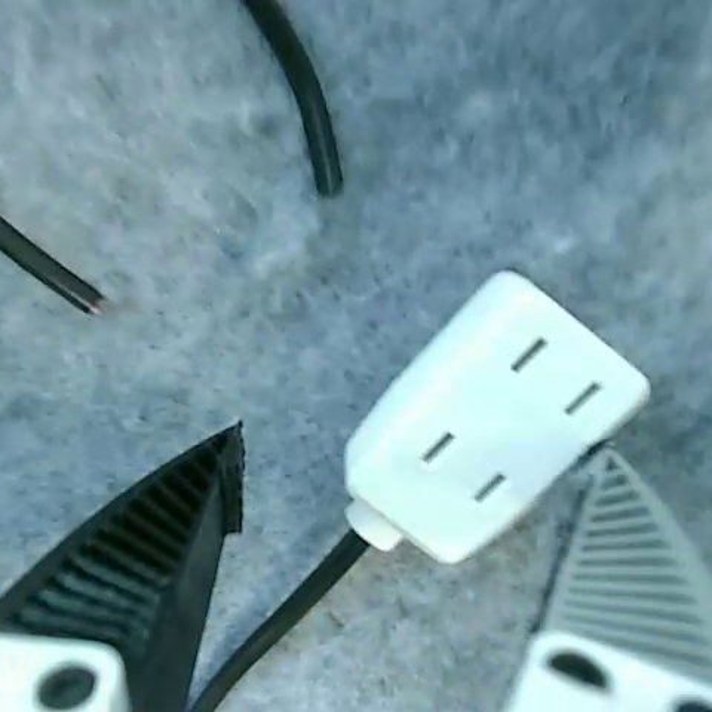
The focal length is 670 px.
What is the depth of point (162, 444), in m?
0.174
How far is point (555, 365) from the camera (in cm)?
13.5
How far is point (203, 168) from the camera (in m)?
0.153
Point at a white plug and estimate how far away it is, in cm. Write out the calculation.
Location: (439, 470)
Edges: (375, 547), (581, 325)
Size in the image = √((581 - 375)² + (547 - 325)²) = 303 px
True size ≈ 6.5 cm
Distance = focal length · true size / size in the image = 670 · 6.5 / 303 = 14.4 cm
